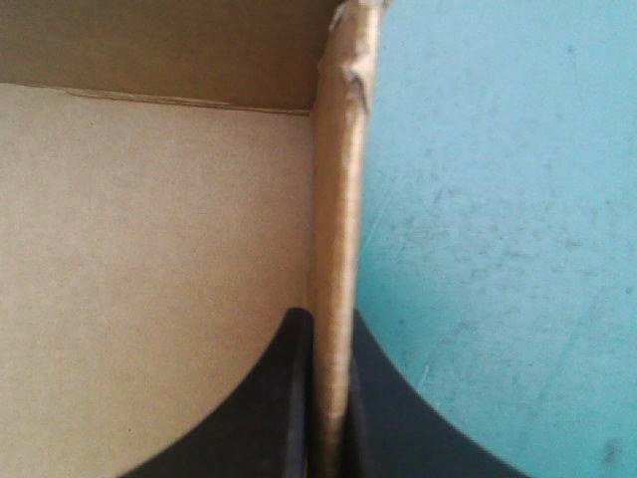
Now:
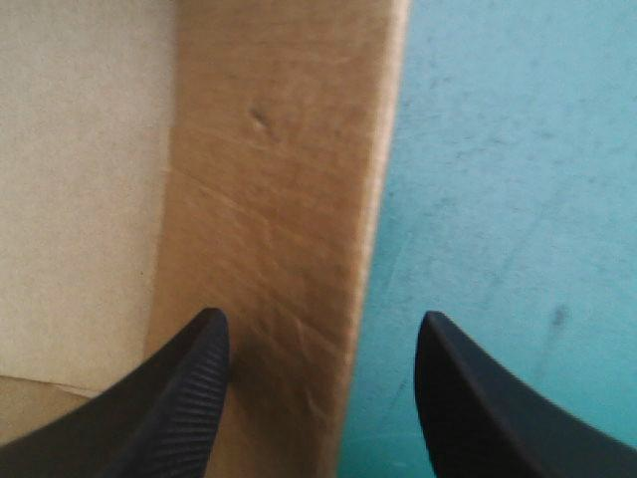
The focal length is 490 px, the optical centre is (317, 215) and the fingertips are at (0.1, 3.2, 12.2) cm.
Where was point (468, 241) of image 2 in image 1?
[494, 370]
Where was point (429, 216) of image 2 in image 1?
[447, 344]
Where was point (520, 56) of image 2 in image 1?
[531, 160]
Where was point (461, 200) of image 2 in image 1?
[482, 323]
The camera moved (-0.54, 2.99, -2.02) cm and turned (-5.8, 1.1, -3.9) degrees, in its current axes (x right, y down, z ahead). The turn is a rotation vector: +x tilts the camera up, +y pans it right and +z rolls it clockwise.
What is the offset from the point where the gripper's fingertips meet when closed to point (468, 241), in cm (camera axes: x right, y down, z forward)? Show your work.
Same point in image 1: (494, 370)
Lens distortion: small
Corrected for the turn = (494, 370) rotated by (5.8, -1.1, 3.9) degrees = (470, 327)
Parallax in y = 327 - 241 = 86 px
Pixels from centre = 327 - 215 = 112 px
Depth = (focal length * move down - pixels from centre * move ahead) / parallax = (490 * 2.99 - 112 * (-2.02)) / 86 = (1465.1 - (-226.24)) / 86 = 1691.34 / 86 = 19.7 cm
Right of the camera = (x - centre x) * depth / focal length = (468 - 317) * 19.7 / 490 = 6.1 cm
Down from the camera = (y - centre y) * depth / focal length = (241 - 215) * 19.7 / 490 = 1.0 cm
Offset = (right, down, depth) - fingertips = (6.1, 1.0, 19.7) - (0.1, 3.2, 12.2) = (6.0, -2.2, 7.5) cm
Between the fingers? no
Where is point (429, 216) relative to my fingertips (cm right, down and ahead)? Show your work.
Same point in image 1: (447, 344)
Lens distortion: small
Corrected for the turn = (447, 344) rotated by (5.8, -1.1, 3.9) degrees = (427, 300)
Parallax in y = 300 - 216 = 84 px
Pixels from centre = 300 - 215 = 85 px
Depth = (focal length * move down - pixels from centre * move ahead) / parallax = (490 * 2.99 - 85 * (-2.02)) / 84 = (1465.1 - (-171.7)) / 84 = 1636.8 / 84 = 19.5 cm
Right of the camera = (x - centre x) * depth / focal length = (429 - 317) * 19.5 / 490 = 4.5 cm
Down from the camera = (y - centre y) * depth / focal length = (216 - 215) * 19.5 / 490 = 0.0 cm
Offset = (right, down, depth) - fingertips = (4.5, 0.0, 19.5) - (0.1, 3.2, 12.2) = (4.4, -3.2, 7.3) cm
Between the fingers? no
